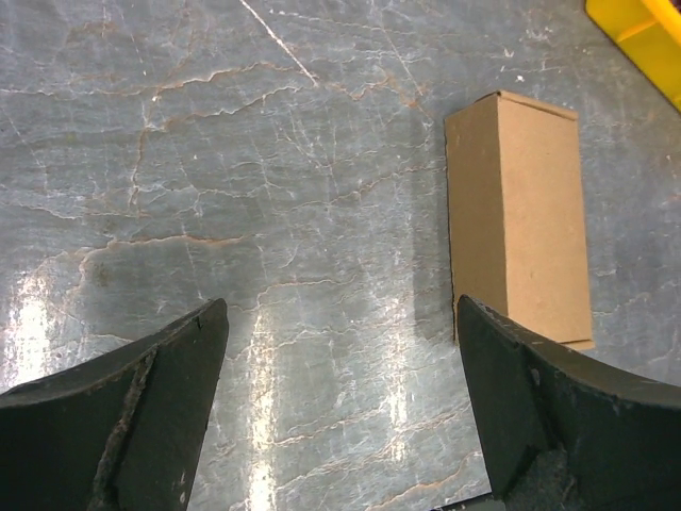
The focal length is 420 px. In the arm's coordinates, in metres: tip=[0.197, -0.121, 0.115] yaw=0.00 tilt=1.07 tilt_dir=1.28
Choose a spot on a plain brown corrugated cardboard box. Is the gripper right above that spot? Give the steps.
Plain brown corrugated cardboard box: pixel (516, 201)
Going straight down, the gripper lands at: (255, 310)
Error right in the image ≈ 0.162 m
Error up in the image ≈ 0.073 m
Image right, in the arm's axes = (cos(yaw), sin(yaw)) = (cos(0.00), sin(0.00)) = (1.000, 0.000)
Image up, in the arm's axes = (-sin(yaw), cos(yaw)) = (0.000, 1.000)
Move = error right × image right + error up × image up = 0.162 × (1.000, 0.000) + 0.073 × (0.000, 1.000) = (0.162, 0.073) m
New position = tip + move = (0.197, -0.121) + (0.162, 0.073) = (0.359, -0.048) m
Distance to move = √(0.162² + 0.073²) = 0.178 m
Lined up (within 0.02 m)? 0.178 ≥ 0.02, so no
